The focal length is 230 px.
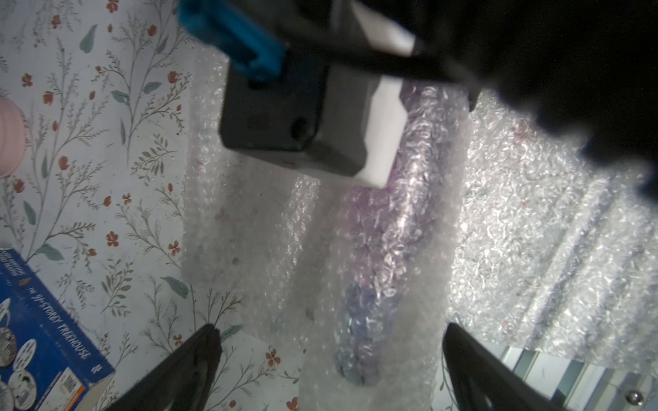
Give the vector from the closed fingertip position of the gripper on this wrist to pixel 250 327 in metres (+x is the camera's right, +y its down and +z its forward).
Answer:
(-0.073, 0.057, 0.120)

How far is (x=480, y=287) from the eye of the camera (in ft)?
0.578

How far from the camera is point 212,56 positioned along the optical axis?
8.72 inches

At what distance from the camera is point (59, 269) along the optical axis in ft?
0.860

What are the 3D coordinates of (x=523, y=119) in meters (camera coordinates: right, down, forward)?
(0.144, -0.060, 0.170)

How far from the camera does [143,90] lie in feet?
0.780

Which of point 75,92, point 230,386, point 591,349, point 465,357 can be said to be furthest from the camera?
point 75,92

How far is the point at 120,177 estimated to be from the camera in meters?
0.244

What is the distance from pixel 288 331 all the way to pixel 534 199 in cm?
22.0

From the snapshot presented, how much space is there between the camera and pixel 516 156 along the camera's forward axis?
0.562 ft

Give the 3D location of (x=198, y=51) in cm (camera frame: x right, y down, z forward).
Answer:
(-12.7, -14.1, 22.4)

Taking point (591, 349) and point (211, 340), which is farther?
point (591, 349)

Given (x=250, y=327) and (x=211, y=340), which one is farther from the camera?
(x=250, y=327)

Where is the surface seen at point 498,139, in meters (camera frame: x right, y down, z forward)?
(0.128, -0.046, 0.174)

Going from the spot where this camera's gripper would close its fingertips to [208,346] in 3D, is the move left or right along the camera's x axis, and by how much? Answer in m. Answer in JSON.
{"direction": "left", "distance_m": 0.046}

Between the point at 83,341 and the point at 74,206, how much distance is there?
0.138 m

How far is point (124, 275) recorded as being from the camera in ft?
0.801

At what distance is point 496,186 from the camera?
0.571ft

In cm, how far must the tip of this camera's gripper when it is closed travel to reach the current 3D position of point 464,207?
14.2

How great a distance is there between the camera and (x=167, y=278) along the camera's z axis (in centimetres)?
23.3

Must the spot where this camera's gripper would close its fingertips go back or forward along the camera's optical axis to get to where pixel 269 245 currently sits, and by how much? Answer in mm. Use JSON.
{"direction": "forward", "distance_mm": 115}

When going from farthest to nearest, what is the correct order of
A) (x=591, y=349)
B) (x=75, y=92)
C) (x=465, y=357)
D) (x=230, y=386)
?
(x=75, y=92) > (x=230, y=386) > (x=591, y=349) > (x=465, y=357)

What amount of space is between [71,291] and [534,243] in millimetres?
454

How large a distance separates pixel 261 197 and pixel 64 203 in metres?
0.242

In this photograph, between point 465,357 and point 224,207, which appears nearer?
point 465,357

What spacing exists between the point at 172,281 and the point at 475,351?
25.9 cm

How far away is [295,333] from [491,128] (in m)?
0.225
